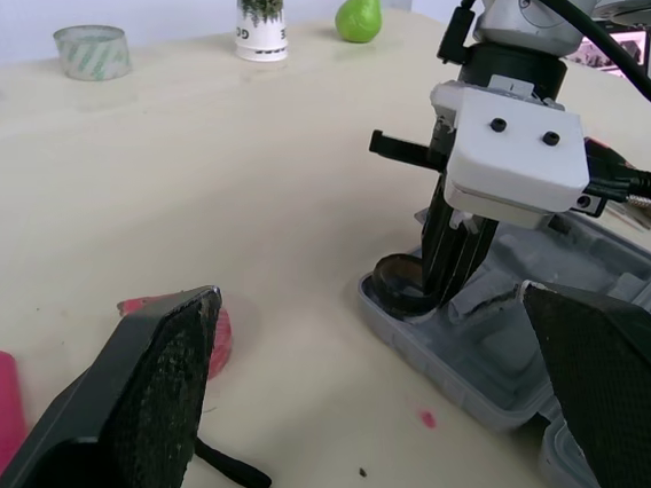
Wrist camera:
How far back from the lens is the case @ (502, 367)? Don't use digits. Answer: Two hundred thirty-four millimetres
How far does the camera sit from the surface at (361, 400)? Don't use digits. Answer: Two hundred twenty-six millimetres
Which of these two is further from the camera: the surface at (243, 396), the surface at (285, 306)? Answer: The surface at (285, 306)
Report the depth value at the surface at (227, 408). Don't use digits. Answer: Two hundred twenty millimetres
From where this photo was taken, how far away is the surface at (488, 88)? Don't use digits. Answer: Two hundred eight millimetres
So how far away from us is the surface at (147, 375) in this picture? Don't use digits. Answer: Sixty-three millimetres
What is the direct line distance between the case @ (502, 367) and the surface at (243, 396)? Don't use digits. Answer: One hundred thirty-six millimetres
